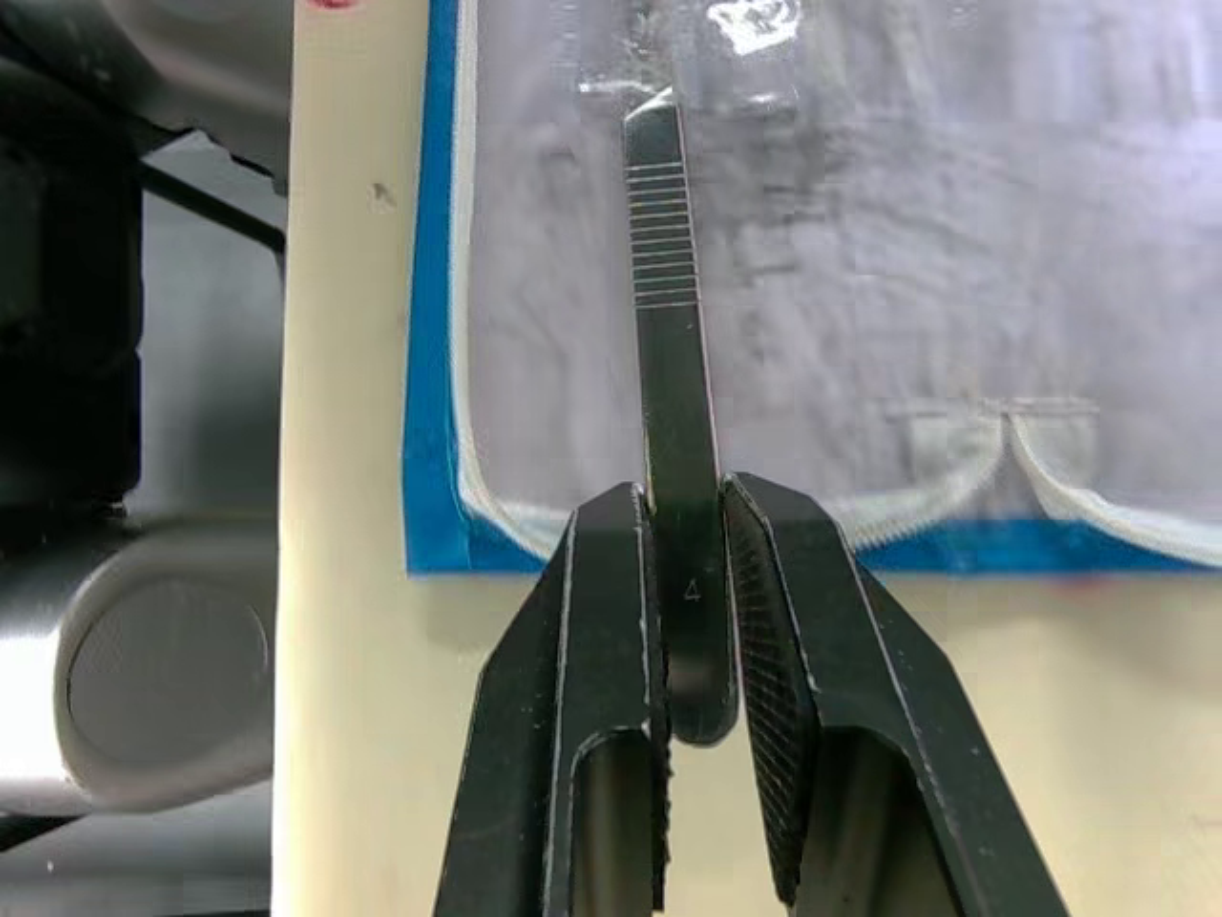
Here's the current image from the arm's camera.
Prompt: I'm curious how long the thin silvery metal instrument at (676, 405) is. In centimeters, please.
Response: ~9.2 centimeters

Prompt: Work out how far the thin silvery metal instrument at (676, 405) is from the camera's viewpoint. In centimeters, please.
Response: ~10.7 centimeters

